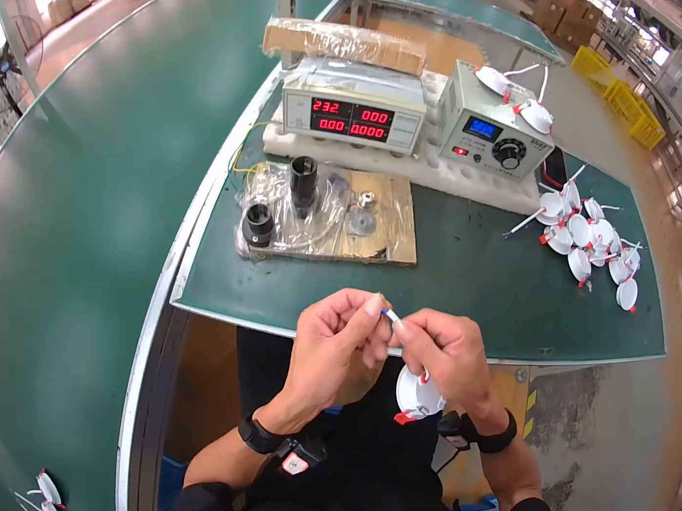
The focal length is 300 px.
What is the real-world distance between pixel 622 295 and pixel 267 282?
742 millimetres

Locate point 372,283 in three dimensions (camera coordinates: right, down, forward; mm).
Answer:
(47, 42, 442)

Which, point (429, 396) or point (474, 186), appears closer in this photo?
point (429, 396)

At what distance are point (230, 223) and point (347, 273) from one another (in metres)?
0.21

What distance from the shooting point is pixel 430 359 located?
252mm

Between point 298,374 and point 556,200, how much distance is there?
0.57 m

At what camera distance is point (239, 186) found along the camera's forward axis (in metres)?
0.49

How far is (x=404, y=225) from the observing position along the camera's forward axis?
0.47 meters

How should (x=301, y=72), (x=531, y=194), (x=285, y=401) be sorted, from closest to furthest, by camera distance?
(x=285, y=401), (x=301, y=72), (x=531, y=194)

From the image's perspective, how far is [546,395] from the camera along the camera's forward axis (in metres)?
1.09

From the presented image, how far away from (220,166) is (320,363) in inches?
16.71

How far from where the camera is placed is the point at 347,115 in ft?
1.35

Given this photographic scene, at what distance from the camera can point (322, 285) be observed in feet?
1.43

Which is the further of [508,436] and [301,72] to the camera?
[301,72]

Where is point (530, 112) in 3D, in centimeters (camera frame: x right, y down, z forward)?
(32.4, -24.3, 39.2)

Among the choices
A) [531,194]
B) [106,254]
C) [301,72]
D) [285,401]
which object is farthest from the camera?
[106,254]

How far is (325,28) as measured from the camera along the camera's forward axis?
42.0 centimetres

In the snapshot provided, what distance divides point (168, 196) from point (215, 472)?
6.137ft

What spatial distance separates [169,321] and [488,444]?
1.660ft

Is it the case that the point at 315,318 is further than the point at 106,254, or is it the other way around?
the point at 106,254

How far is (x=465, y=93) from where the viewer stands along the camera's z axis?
414 millimetres

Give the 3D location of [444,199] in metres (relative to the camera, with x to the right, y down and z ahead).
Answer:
(0.191, -0.104, 0.521)

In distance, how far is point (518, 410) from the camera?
41.46 inches
